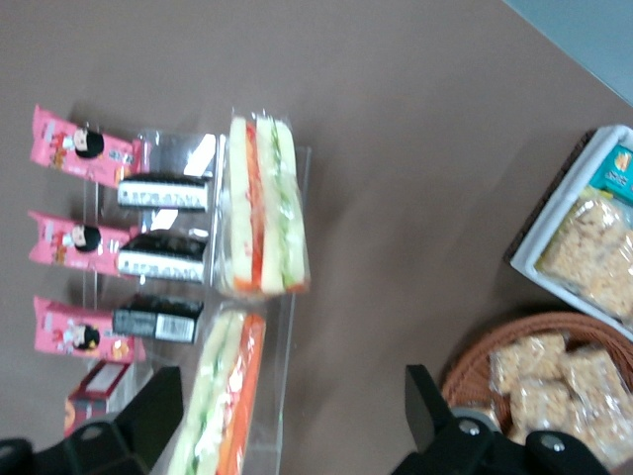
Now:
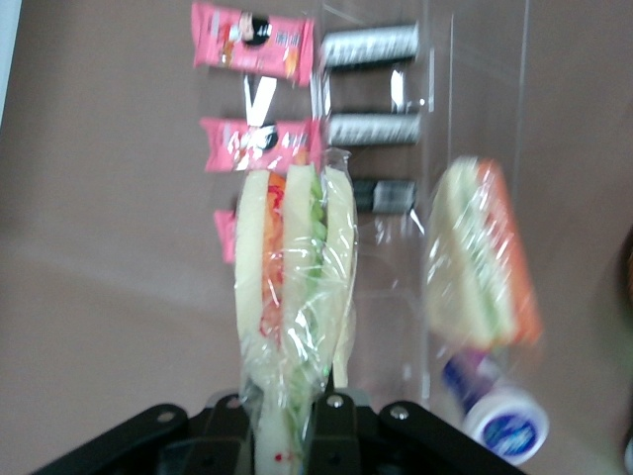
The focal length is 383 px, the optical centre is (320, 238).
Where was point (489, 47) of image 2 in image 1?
[327, 184]
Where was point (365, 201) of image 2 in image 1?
[147, 328]
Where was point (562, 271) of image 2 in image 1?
[383, 389]
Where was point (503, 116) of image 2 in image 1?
[337, 245]
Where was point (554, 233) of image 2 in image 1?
[377, 354]
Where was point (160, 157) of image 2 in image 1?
out of view
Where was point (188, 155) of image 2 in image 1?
[27, 232]
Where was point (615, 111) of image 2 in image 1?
[435, 256]
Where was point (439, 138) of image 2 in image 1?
hidden
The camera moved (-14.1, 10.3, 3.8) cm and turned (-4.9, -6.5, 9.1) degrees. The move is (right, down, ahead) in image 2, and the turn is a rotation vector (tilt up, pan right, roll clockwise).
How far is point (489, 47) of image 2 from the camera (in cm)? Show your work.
Match in image 1: (327, 184)
Lens distortion: small
With the camera's turn undone = (327, 184) rotated by (4.9, 6.5, -9.1) degrees = (360, 146)
Shift in x = 360 - 489 = -129 px
Pixels from centre = 360 - 320 = 40 px
Depth = (focal length × move right - pixels from centre × move ahead) / shift = (383 × (-14.1) - 40 × 3.8) / (-129) = (-5400.3 - 152) / (-129) = -5552.3 / (-129) = 43.0 cm
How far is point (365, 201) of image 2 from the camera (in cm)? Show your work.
Match in image 1: (147, 328)
Lens distortion: small
With the camera's turn undone = (147, 328) rotated by (4.9, 6.5, -9.1) degrees = (212, 312)
Shift in x = 212 - 365 = -153 px
Pixels from centre = 212 - 320 = -108 px
Depth = (focal length × move right - pixels from centre × move ahead) / shift = (383 × (-14.1) - (-108) × 3.8) / (-153) = (-5400.3 - (-410.4)) / (-153) = -4989.9 / (-153) = 32.6 cm
